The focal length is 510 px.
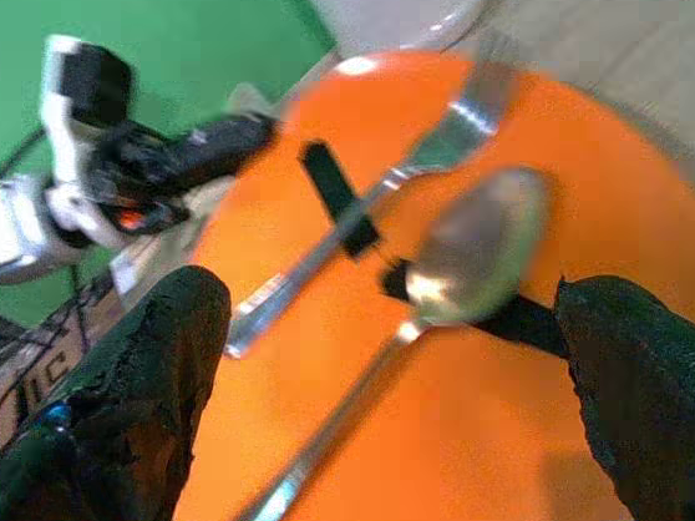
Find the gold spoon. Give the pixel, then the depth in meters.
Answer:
(472, 262), 0.186 meters

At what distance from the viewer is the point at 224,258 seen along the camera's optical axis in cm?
28.9

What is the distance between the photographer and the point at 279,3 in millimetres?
374

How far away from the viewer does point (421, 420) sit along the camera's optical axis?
0.178 meters

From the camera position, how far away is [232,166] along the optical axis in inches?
11.78

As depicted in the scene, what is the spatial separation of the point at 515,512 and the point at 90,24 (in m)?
0.381

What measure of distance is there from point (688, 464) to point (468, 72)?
0.226 meters

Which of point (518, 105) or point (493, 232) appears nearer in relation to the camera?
point (493, 232)

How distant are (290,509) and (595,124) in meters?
0.193

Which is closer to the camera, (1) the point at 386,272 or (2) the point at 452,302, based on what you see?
(2) the point at 452,302

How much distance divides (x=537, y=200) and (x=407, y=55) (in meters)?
0.138

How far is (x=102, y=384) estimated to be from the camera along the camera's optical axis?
0.209 ft

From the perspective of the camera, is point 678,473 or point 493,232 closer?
point 678,473

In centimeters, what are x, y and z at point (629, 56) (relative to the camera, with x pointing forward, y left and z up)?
(22.5, -12.9, 9.3)

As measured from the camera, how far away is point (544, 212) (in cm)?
18.9

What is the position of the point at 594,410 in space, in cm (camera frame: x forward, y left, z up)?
(8.7, -4.3, -2.6)

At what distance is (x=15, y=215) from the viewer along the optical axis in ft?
0.951

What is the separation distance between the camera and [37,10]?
33.2 cm
